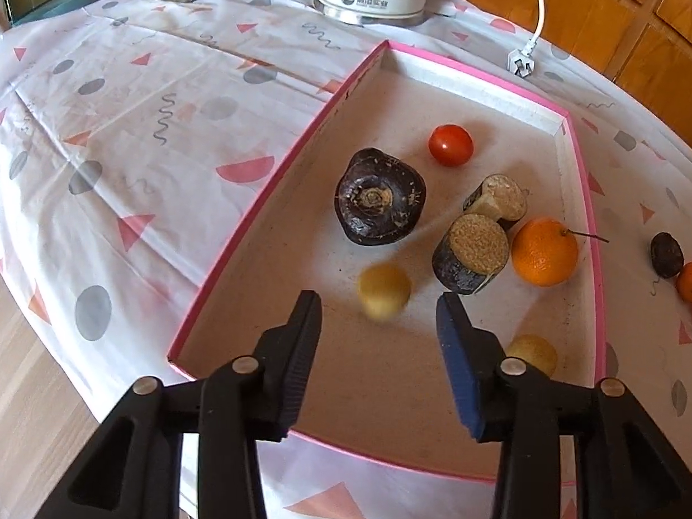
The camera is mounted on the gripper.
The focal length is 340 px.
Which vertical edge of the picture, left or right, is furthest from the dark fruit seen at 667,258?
left
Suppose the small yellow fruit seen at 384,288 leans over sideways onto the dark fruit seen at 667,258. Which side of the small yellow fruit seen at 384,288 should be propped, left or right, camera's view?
right
